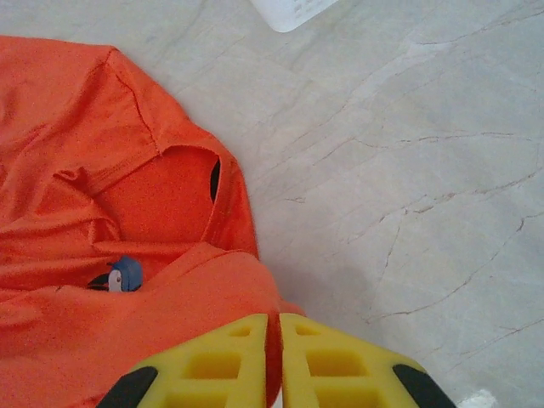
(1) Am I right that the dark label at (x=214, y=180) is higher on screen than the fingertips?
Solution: yes
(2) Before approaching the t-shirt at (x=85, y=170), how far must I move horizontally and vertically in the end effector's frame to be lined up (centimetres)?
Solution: left by 16.7, down by 3.1
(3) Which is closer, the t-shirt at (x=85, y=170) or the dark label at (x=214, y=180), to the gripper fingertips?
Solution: dark label
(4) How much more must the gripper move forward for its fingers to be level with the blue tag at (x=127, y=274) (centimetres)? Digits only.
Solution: 14.6
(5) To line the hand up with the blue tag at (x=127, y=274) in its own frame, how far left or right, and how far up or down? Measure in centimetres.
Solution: left by 11.5, down by 9.4
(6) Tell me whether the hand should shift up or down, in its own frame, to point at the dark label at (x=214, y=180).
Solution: down
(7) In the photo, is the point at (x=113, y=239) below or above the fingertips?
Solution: above
